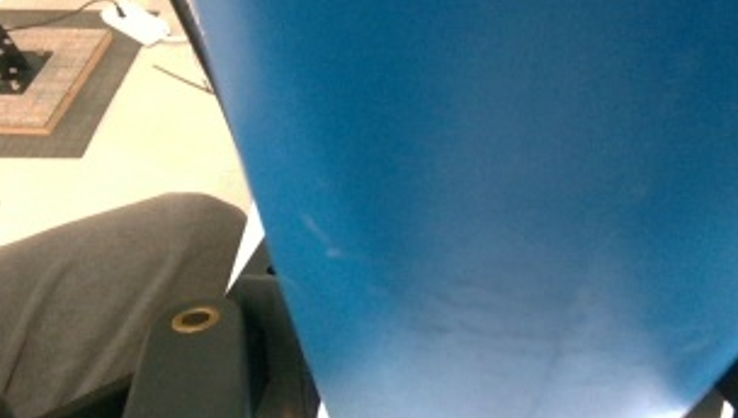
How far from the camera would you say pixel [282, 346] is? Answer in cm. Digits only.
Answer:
8.3
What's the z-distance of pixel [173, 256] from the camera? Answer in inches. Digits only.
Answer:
17.3
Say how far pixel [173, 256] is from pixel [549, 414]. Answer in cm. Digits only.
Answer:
41.3
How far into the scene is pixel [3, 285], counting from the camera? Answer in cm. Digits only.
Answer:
41.1
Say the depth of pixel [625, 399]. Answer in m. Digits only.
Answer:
0.066
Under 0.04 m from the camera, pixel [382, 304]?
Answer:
nope
